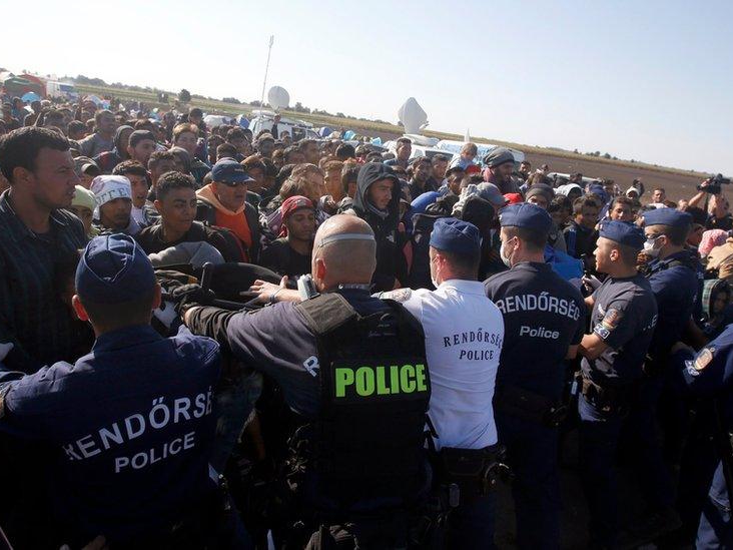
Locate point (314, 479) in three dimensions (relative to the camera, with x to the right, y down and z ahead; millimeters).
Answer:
(-216, 855, 2120)

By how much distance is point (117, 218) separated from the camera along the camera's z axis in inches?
168

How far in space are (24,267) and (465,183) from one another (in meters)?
6.20

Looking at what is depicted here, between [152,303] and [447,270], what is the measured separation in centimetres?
150

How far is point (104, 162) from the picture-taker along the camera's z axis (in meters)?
7.31

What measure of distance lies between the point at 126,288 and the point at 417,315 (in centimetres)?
132

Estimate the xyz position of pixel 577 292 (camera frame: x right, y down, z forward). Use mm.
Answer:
(1377, 112, 3305)

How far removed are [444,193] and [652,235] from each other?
3.49 meters

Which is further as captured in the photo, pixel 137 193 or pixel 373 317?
pixel 137 193

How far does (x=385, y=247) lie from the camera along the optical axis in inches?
198

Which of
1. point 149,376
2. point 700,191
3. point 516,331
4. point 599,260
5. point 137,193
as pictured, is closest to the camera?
point 149,376

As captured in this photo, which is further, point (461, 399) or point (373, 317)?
point (461, 399)

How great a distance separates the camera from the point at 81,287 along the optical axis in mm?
1827

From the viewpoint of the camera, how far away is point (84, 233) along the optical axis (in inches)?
115

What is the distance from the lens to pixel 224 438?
2.38m

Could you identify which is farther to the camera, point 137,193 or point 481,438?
point 137,193

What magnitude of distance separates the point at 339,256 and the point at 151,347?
848mm

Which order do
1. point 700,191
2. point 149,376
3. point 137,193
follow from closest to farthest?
1. point 149,376
2. point 137,193
3. point 700,191

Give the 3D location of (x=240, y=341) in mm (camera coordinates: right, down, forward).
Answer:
(-543, 286, 2192)

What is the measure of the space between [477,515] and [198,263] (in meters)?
2.19

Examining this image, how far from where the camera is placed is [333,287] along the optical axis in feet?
7.51

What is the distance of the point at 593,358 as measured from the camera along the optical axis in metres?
3.62

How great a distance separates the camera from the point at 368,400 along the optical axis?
2.01 m
